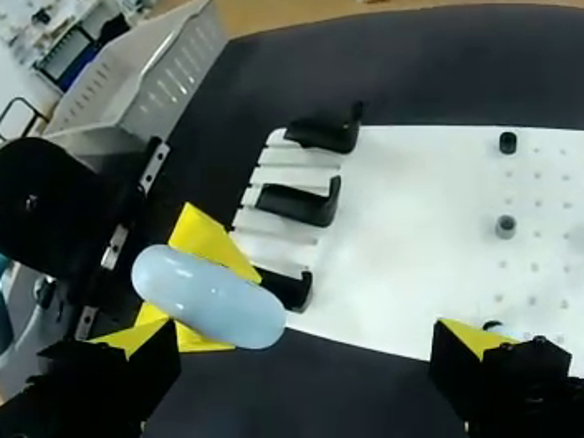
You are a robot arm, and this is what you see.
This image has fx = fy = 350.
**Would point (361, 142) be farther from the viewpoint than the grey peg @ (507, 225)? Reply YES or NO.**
YES

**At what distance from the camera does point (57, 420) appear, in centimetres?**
4.7 cm

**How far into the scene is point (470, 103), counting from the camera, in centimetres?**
23.0 cm

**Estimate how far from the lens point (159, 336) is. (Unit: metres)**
0.092 m

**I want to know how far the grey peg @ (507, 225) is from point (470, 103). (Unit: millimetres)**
110 mm

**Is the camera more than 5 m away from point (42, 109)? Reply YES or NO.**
NO

